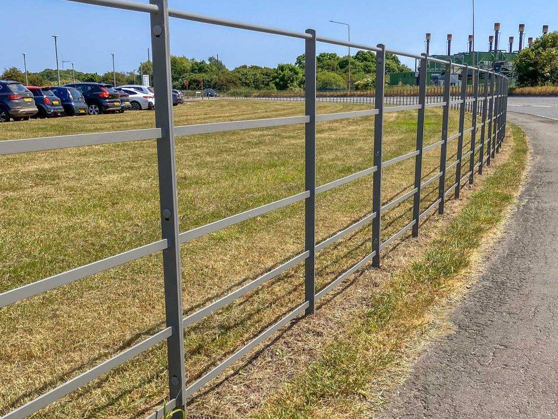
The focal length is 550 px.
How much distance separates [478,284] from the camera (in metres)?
5.01

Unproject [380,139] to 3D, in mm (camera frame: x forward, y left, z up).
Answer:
(5073, -930, 639)

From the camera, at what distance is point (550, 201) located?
8.40 metres

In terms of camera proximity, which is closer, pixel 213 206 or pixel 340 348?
pixel 340 348

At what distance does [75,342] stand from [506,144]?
1453 centimetres

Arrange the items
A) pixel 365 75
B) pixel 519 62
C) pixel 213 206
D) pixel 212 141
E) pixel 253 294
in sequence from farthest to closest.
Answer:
pixel 519 62 → pixel 365 75 → pixel 212 141 → pixel 213 206 → pixel 253 294

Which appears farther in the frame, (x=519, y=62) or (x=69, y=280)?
(x=519, y=62)

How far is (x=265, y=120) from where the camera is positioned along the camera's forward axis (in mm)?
3295

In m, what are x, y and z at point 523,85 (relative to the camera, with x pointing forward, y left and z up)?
(64.62, -28.61, 14.44)

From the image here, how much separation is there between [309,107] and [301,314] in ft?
5.21

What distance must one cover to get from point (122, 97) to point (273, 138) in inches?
404

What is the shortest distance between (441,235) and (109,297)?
12.6 feet

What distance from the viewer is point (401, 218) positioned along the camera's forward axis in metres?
7.22

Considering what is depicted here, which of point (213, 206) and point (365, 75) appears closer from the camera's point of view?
point (213, 206)

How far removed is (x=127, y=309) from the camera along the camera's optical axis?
439cm

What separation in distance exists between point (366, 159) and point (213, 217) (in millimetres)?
6317

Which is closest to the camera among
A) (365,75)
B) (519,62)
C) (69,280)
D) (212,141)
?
(69,280)

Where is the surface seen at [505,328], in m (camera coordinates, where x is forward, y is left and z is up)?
(4.12, -1.69, -0.88)

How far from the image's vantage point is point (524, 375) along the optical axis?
11.3 ft

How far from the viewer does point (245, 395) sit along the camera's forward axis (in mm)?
3173

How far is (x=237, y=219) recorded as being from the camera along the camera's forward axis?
10.2 ft

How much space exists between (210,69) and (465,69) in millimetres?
4830

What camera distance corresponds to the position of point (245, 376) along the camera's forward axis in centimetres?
338
